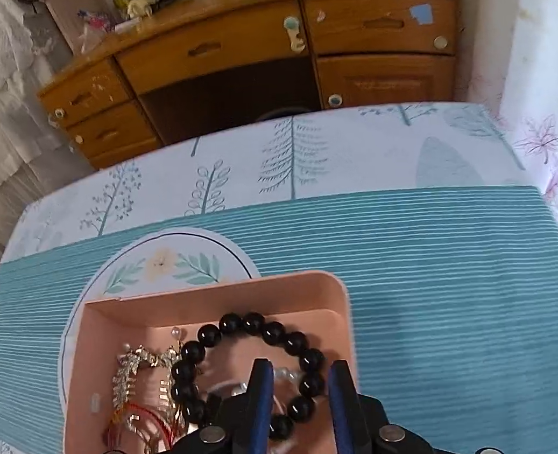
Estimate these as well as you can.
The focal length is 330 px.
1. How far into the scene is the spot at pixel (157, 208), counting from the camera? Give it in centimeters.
33.0
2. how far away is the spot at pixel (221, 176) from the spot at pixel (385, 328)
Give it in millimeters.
216
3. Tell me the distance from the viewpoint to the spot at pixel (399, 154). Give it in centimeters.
29.4
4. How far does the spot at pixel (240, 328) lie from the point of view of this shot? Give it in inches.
8.3
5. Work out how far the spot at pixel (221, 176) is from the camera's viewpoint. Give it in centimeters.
33.0
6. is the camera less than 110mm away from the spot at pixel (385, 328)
no
